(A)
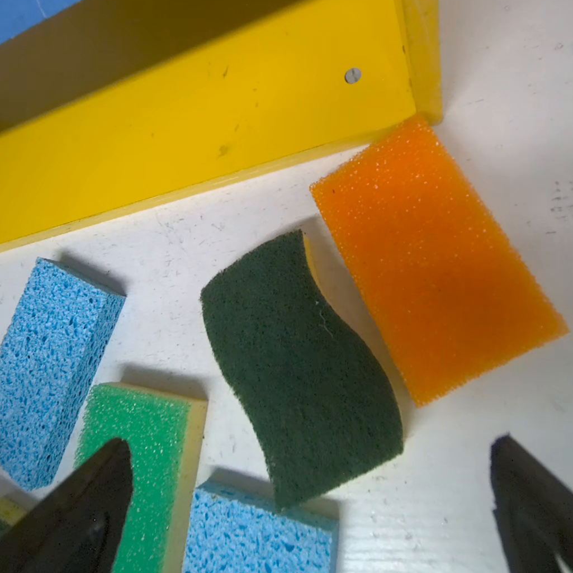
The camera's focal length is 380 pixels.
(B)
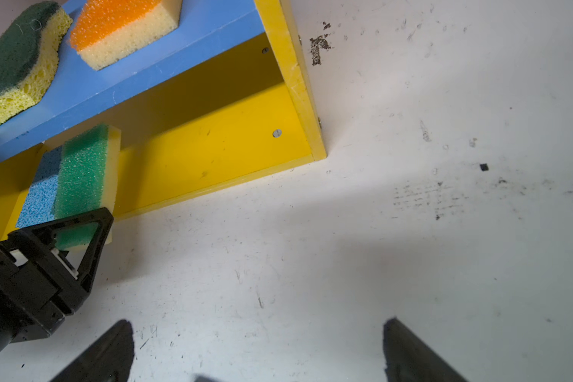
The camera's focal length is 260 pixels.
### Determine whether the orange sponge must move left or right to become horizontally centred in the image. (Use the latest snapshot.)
right

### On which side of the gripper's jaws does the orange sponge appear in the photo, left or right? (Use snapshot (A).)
right

